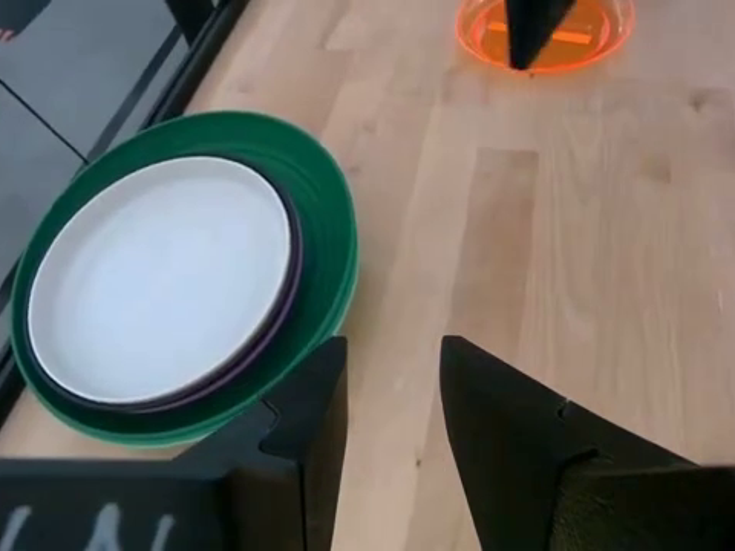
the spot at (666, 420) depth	289 mm.
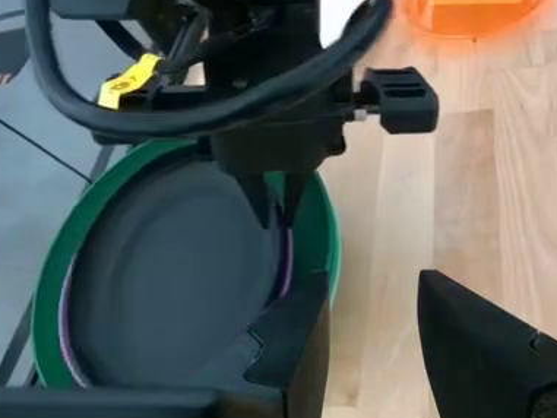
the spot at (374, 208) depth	384 mm.
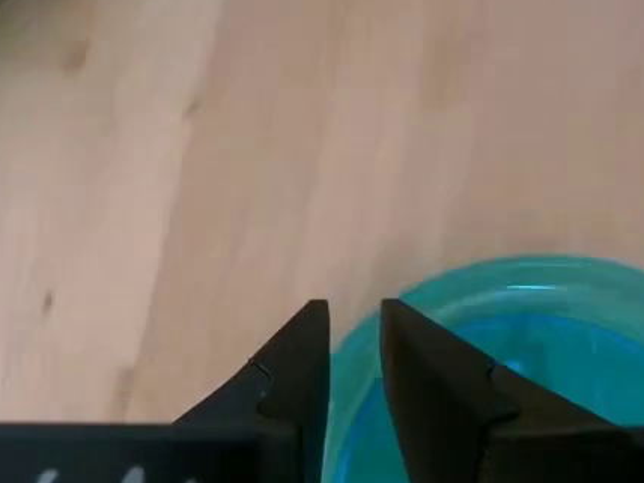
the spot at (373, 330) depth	155 mm.
